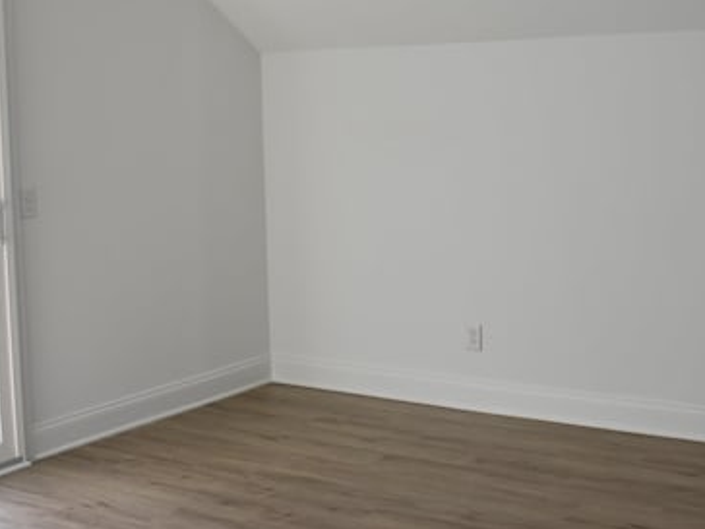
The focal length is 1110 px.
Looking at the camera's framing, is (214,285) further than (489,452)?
Yes

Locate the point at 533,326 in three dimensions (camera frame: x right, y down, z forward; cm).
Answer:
(85, 29, 519)

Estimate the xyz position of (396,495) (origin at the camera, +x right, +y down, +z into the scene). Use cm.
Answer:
(17, 88, 428)

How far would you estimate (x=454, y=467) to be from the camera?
15.0ft

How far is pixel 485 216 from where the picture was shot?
5.26m

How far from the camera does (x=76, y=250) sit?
4956mm

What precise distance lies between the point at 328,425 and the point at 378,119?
1527 millimetres

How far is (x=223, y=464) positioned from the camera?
472cm

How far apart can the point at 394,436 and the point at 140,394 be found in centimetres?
122

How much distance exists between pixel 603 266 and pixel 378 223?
121 cm

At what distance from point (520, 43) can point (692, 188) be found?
41.0 inches

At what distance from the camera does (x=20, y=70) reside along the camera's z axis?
15.3 feet

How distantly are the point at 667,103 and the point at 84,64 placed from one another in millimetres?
2539

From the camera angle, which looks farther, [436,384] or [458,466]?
[436,384]

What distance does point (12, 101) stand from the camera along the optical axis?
182 inches

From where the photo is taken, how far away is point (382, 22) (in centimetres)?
523

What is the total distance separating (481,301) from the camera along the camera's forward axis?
533 cm

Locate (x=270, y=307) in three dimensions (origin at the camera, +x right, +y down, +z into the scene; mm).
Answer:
(-441, 229, 6033)

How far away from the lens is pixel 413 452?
478 centimetres

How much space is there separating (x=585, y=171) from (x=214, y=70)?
193 cm
